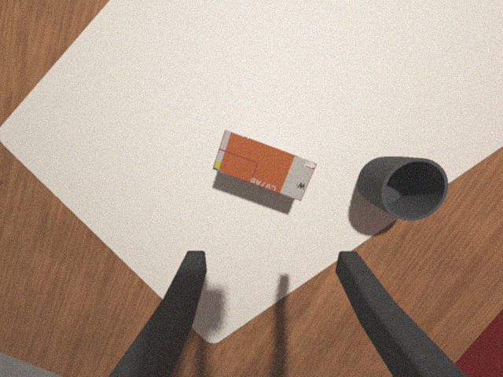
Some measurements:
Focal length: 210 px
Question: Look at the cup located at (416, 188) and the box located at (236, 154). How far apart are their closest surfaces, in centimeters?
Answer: 5.1

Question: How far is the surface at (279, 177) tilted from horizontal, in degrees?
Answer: 0

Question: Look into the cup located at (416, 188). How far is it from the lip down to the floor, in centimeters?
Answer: 3.8

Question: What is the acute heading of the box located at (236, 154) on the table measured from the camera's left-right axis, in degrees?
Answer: 20

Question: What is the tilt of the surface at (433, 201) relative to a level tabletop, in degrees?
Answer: 89

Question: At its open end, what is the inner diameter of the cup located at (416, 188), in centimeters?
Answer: 4.6

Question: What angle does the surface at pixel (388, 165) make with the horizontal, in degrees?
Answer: 89

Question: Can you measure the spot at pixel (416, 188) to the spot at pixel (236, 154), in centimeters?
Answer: 16.7

